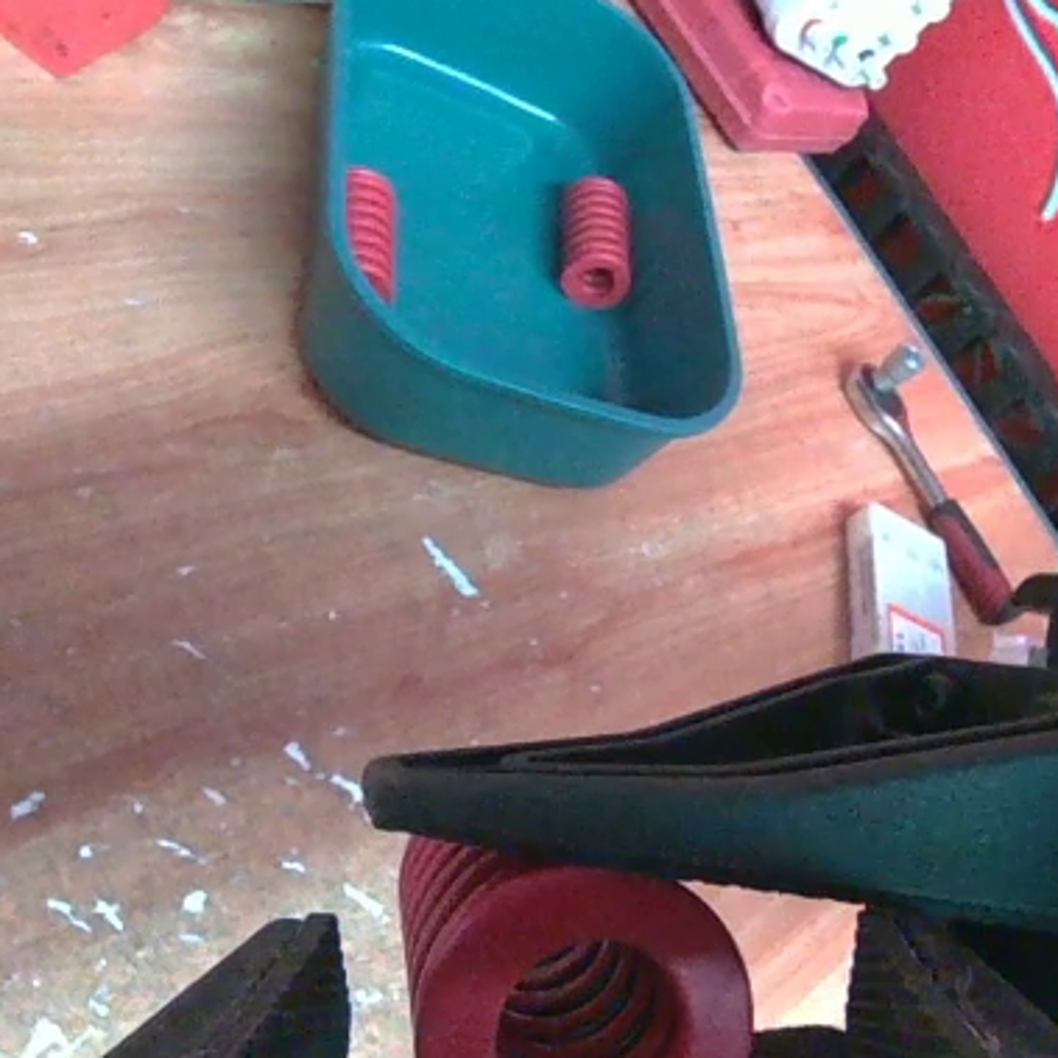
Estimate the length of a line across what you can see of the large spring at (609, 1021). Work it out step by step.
True size ~ 2.9 cm
Endpoints: (414, 1021), (749, 1021)
Size in pixels = 749 - 414 = 335 px
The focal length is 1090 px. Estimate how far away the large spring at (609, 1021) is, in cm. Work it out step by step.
Distance from the camera = focal length * true size / size in pixels = 1090 * 2.9 / 335 = 9.4 cm
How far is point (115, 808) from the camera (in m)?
0.29
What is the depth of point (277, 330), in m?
0.39
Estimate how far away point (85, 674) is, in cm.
30.0
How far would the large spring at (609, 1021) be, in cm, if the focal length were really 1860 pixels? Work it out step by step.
Distance from the camera = focal length * true size / size in pixels = 1860 * 2.9 / 335 = 16.1 cm
